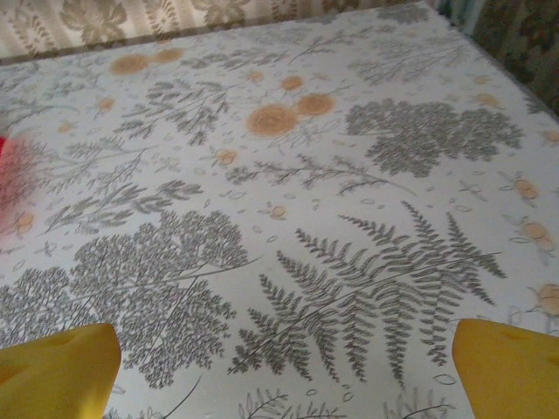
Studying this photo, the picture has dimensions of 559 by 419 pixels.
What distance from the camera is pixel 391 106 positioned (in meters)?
0.29

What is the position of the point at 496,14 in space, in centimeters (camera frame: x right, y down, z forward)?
(24.2, -22.0, 38.0)

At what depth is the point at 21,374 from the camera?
6.6cm

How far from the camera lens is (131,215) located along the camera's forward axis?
231 mm

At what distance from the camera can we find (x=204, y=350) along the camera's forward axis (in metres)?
0.17

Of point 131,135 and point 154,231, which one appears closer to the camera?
point 154,231

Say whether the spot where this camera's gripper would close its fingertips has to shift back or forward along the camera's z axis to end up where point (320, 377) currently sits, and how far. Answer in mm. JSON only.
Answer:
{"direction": "forward", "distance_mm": 70}

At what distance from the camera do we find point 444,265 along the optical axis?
0.641 feet

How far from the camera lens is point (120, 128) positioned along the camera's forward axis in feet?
0.94

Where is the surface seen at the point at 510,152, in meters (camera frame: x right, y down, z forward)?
(0.167, -0.041, 0.246)

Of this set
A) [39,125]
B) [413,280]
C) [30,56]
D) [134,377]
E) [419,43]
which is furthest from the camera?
[30,56]

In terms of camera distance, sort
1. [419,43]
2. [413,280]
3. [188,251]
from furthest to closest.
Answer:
1. [419,43]
2. [188,251]
3. [413,280]

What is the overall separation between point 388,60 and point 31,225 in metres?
0.33

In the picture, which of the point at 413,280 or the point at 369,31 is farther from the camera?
the point at 369,31

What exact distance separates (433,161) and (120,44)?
371 mm

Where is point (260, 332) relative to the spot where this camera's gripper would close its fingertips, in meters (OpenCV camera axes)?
(-0.012, 0.029, 0.085)

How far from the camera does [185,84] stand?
323mm

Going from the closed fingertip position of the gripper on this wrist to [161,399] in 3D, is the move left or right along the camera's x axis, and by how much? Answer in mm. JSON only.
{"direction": "left", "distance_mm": 59}

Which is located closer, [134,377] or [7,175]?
[134,377]

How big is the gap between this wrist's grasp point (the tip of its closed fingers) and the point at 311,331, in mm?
90

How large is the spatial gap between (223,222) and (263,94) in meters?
0.14

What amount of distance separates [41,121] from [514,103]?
16.01 inches

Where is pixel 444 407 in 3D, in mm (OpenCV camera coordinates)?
(74, 90, 153)

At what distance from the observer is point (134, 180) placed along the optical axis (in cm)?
25.1

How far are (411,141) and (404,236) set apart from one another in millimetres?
88

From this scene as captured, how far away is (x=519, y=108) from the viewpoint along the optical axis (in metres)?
0.27

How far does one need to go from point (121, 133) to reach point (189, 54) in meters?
0.13
